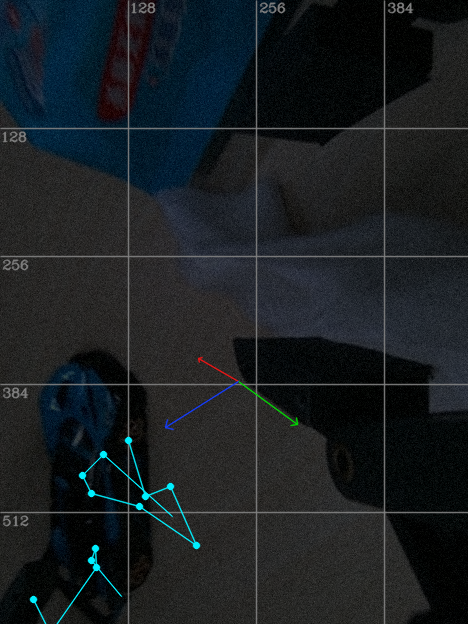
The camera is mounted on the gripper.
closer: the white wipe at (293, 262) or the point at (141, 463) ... the white wipe at (293, 262)
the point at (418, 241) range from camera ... 110mm
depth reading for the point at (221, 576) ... 225mm
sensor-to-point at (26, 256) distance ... 273mm
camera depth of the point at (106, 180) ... 208mm
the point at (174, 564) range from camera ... 249mm
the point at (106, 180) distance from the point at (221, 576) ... 209mm
